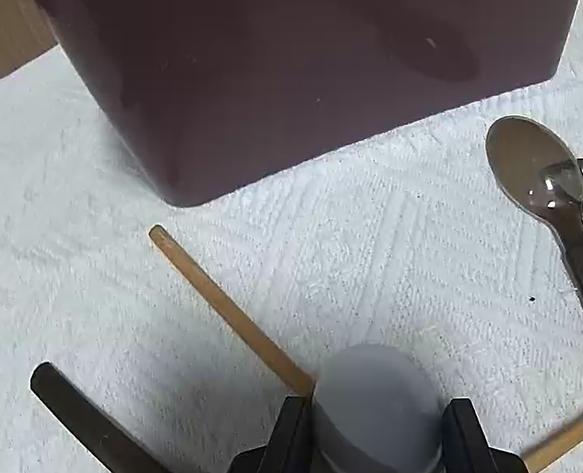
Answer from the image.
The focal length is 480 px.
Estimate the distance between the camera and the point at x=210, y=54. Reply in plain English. I'd estimate 126 millimetres.
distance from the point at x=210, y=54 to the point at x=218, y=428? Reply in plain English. Estimated: 104 millimetres.
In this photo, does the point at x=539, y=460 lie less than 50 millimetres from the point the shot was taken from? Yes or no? No.
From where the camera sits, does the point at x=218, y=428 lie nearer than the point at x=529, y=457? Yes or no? No.
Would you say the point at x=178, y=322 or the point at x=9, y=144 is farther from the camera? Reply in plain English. The point at x=9, y=144, I'd say.
